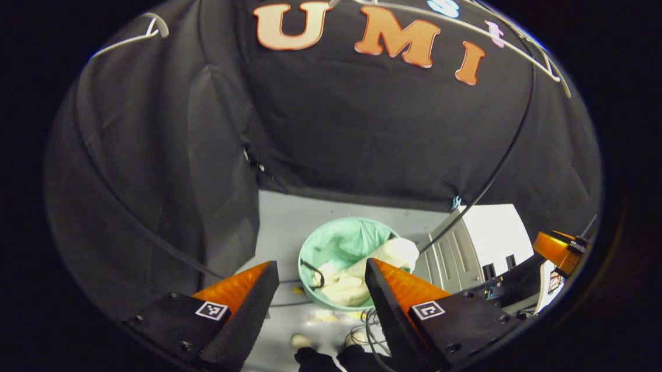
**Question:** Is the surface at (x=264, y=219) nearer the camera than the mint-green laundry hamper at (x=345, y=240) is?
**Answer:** no

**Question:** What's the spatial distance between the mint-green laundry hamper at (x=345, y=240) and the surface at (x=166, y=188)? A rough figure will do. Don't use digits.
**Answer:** eighty-one centimetres

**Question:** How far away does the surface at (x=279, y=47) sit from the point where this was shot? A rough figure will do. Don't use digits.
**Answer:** fifty-seven centimetres

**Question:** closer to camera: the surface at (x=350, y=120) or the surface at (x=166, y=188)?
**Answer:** the surface at (x=166, y=188)

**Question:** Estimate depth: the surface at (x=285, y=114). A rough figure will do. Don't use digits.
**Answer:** eighty-eight centimetres

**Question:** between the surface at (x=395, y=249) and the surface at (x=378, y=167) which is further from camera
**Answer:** the surface at (x=378, y=167)

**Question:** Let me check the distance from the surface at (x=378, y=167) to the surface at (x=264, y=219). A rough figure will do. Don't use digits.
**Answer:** eighty-six centimetres

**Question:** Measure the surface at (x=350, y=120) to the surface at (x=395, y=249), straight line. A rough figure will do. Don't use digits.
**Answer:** sixty-nine centimetres

